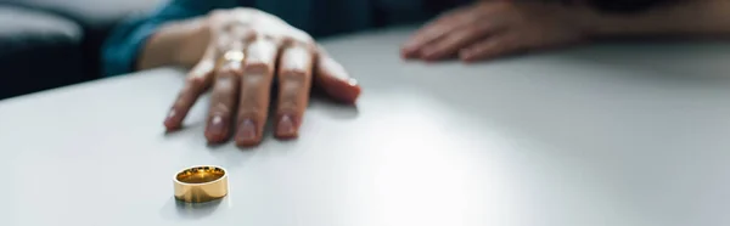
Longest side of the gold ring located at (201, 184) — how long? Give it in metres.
My estimate is 0.022 meters.
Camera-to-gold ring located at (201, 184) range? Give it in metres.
Looks like 0.523 meters.
